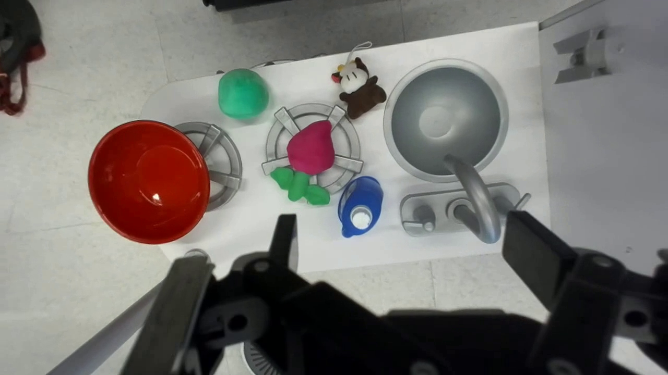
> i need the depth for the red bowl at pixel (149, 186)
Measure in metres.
~0.53 metres
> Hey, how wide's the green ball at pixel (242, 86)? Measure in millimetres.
~63 millimetres
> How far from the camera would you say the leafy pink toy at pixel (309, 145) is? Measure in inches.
~19 inches
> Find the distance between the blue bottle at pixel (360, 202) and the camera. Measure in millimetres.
~448 millimetres
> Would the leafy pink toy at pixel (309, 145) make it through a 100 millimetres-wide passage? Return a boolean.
true
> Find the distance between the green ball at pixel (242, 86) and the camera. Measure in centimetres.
~48 centimetres
